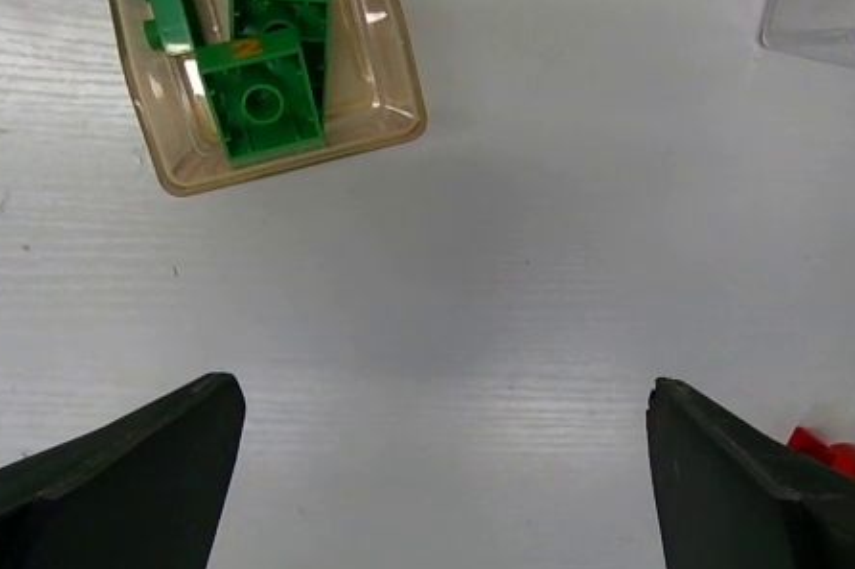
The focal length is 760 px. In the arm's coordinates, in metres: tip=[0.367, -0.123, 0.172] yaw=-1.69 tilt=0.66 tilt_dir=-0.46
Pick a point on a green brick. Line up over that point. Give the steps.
Green brick: at (255, 75)
Spot straight below the gripper: (348, 251)
Gap right in the image ≈ -0.031 m
Gap up in the image ≈ 0.066 m
Image right, in the arm's axes = (cos(yaw), sin(yaw)) = (cos(-1.69), sin(-1.69)) = (-0.119, -0.993)
Image up, in the arm's axes = (-sin(yaw), cos(yaw)) = (0.993, -0.119)
Move = gap right × image right + gap up × image up = -0.031 × (-0.119, -0.993) + 0.066 × (0.993, -0.119) = (0.069, 0.023) m
Target = tip + move = (0.367, -0.123) + (0.069, 0.023) = (0.436, -0.100) m
Distance to move = √(0.069² + 0.023²) = 0.073 m
Lined up to begin with (within 0.02 m)? 0.073 ≥ 0.02, so no
